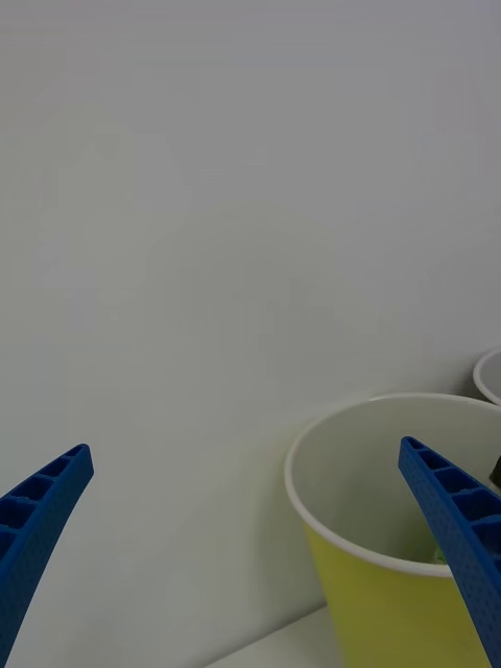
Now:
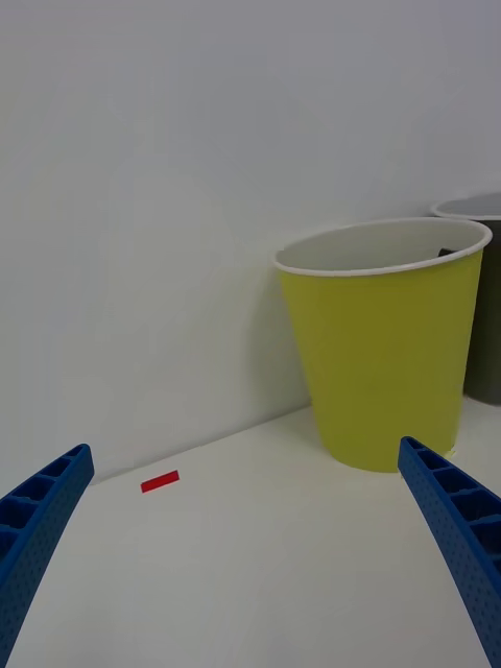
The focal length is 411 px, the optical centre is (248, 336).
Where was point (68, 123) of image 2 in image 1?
[16, 324]
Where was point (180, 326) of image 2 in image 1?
[163, 539]
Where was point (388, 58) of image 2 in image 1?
[416, 215]
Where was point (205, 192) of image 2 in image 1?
[195, 384]
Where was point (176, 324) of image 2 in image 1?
[159, 537]
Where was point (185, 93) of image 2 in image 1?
[169, 274]
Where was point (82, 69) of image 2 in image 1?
[36, 259]
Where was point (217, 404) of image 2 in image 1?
[211, 620]
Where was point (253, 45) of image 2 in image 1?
[255, 213]
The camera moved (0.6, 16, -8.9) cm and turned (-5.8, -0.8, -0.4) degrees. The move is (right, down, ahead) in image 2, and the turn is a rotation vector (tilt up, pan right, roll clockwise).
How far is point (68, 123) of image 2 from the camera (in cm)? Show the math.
Same point in image 1: (16, 324)
Lens distortion: small
Corrected for the turn = (16, 324) rotated by (5.8, 0.8, 0.4) degrees = (22, 281)
Disparity in y = 281 - 123 = 158 px
Pixels from centre = 281 - 336 = -55 px
Depth = (focal length * move down - pixels from centre * move ahead) / disparity = (411 * 16 - (-55) * (-8.9)) / 158 = (6576 - 489.5) / 158 = 6086.5 / 158 = 38.5 cm
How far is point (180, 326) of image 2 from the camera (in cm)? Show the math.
Same point in image 1: (163, 539)
Lens distortion: small
Corrected for the turn = (163, 539) rotated by (5.8, 0.8, 0.4) degrees = (171, 489)
Disparity in y = 489 - 326 = 163 px
Pixels from centre = 489 - 336 = 153 px
Depth = (focal length * move down - pixels from centre * move ahead) / disparity = (411 * 16 - 153 * (-8.9)) / 163 = (6576 - (-1361.7)) / 163 = 7937.7 / 163 = 48.7 cm
